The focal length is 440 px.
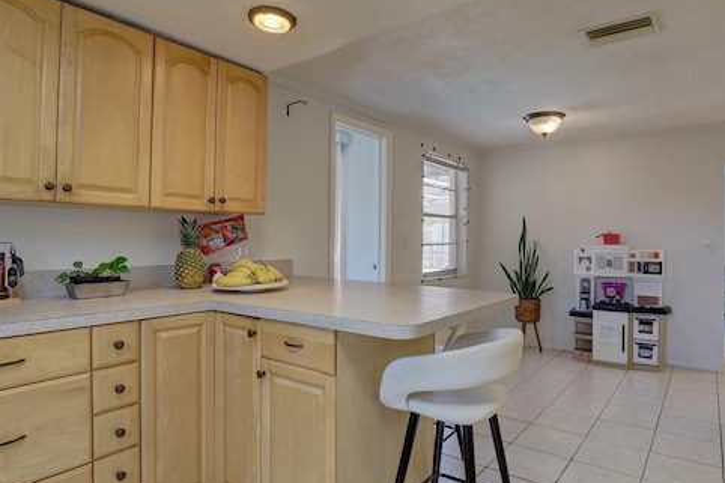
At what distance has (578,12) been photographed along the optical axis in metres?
2.02

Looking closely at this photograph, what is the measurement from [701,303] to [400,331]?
4.08 m

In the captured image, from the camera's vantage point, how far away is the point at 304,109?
3.17m

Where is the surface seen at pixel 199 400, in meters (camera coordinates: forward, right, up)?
(1.93, -0.67, -0.66)

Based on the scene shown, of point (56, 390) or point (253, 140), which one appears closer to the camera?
point (56, 390)

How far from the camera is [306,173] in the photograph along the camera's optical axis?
318cm

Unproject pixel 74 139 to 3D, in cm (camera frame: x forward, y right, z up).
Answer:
(190, -116, 42)

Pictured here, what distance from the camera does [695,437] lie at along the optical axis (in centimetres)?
260

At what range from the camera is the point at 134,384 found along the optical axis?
1742 millimetres

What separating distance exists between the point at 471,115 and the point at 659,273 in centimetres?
241

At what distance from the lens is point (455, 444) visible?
264cm

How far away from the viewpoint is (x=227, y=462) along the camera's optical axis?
75.0 inches

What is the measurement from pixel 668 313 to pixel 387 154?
3055mm

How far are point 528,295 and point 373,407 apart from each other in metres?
3.60

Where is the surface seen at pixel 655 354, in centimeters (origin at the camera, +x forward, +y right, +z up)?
(398, 275, -106)

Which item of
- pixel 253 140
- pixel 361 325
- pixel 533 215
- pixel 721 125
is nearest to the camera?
pixel 361 325

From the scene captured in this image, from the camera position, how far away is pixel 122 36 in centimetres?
201

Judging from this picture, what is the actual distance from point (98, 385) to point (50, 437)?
190 mm

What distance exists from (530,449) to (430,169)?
9.49ft

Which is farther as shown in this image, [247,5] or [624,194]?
[624,194]

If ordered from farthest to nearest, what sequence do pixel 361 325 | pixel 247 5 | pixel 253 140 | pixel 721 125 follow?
pixel 721 125 > pixel 253 140 > pixel 247 5 > pixel 361 325

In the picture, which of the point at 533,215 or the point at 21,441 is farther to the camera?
the point at 533,215

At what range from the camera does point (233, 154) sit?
2449 mm
